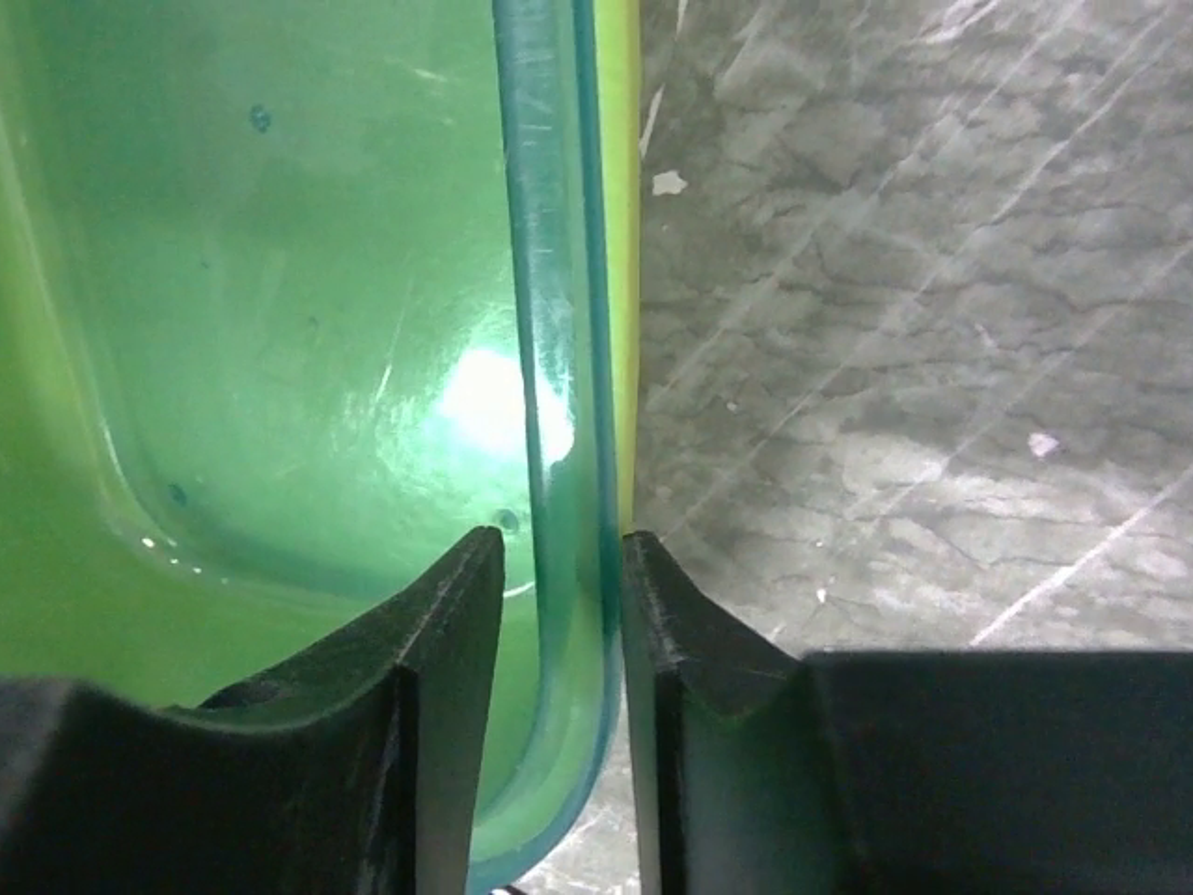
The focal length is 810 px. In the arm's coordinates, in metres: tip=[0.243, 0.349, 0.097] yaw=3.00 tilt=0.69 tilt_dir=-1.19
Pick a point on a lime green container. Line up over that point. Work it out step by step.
Lime green container: at (256, 362)
Going straight down, the gripper lands at: (561, 545)
Offset right in the picture ≈ -0.143 m
Offset up in the picture ≈ 0.011 m
Picture right, in the arm's axes = (cos(yaw), sin(yaw)) = (cos(3.00), sin(3.00)) = (-0.990, 0.141)
Picture up, in the arm's axes = (-sin(yaw), cos(yaw)) = (-0.141, -0.990)
Move = offset right · picture right + offset up · picture up = -0.143 · (-0.990, 0.141) + 0.011 · (-0.141, -0.990) = (0.140, -0.031) m
Goal = tip + move = (0.243, 0.349) + (0.140, -0.031) = (0.383, 0.318) m
Distance to move = √(0.140² + (-0.031)²) = 0.143 m
Lined up already (within 0.02 m)? 0.143 ≥ 0.02, so no
